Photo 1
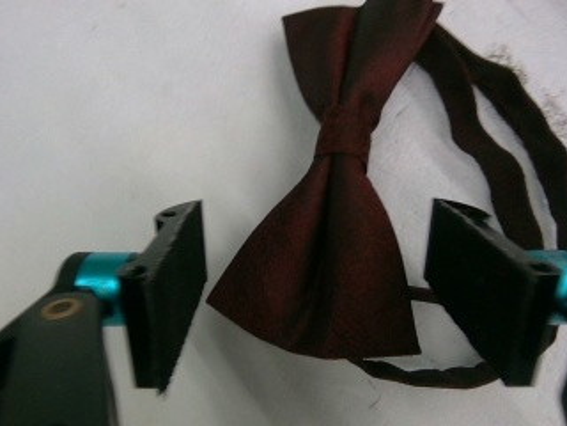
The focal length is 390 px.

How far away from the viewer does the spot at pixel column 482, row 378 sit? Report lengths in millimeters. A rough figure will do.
117 millimetres.
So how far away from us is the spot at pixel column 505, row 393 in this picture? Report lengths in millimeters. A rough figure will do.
119 millimetres.
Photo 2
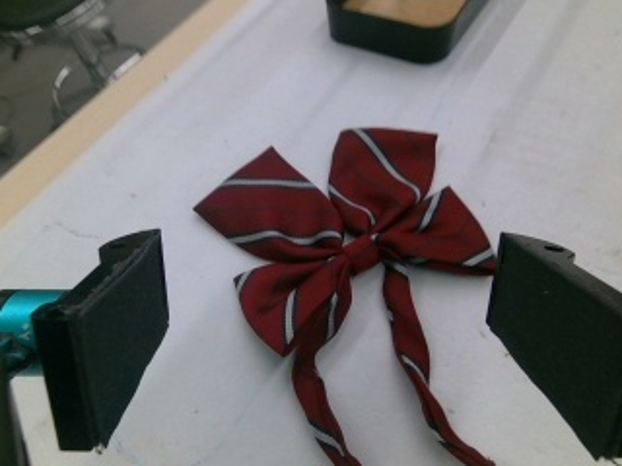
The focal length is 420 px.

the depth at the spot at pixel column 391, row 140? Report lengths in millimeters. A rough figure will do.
258 millimetres.
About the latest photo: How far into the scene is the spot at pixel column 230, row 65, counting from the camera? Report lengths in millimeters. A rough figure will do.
330 millimetres.
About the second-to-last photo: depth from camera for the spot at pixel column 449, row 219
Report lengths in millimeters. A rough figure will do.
90 millimetres.
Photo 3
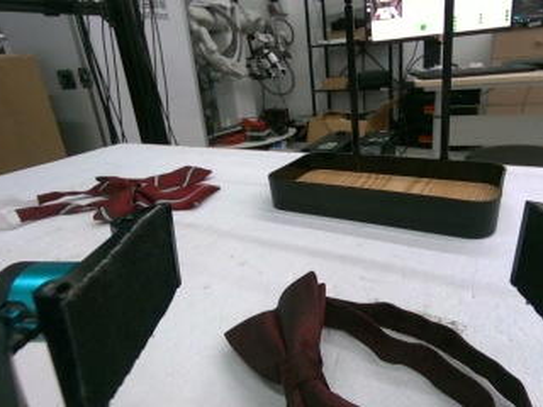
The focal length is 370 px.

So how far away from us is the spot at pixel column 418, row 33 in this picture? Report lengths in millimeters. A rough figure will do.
1567 millimetres.
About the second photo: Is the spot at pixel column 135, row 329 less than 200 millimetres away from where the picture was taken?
Yes.
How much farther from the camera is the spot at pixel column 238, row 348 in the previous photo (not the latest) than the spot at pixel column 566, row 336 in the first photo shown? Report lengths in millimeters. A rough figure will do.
97 millimetres.
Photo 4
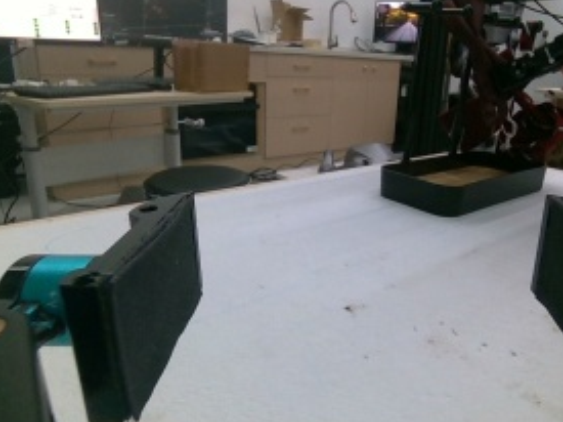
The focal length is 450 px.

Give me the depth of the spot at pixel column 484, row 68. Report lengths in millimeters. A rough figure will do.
471 millimetres.
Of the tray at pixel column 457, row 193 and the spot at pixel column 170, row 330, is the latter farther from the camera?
No.
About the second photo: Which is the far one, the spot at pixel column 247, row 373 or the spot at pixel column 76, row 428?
The spot at pixel column 247, row 373.
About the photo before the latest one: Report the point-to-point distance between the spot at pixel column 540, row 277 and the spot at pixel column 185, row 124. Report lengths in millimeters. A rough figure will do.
2607 millimetres.
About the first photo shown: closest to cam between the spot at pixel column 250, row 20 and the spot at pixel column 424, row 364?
The spot at pixel column 424, row 364.
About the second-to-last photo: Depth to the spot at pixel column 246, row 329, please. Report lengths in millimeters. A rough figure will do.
179 millimetres.
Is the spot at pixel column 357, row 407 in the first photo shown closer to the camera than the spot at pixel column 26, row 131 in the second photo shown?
Yes.
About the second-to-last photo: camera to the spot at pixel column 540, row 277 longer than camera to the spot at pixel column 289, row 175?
No.
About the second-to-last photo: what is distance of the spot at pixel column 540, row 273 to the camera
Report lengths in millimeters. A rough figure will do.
80 millimetres.
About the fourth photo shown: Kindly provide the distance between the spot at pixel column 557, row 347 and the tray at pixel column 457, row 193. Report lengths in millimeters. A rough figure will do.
200 millimetres.
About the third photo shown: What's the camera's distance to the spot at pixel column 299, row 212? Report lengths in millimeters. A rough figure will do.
334 millimetres.
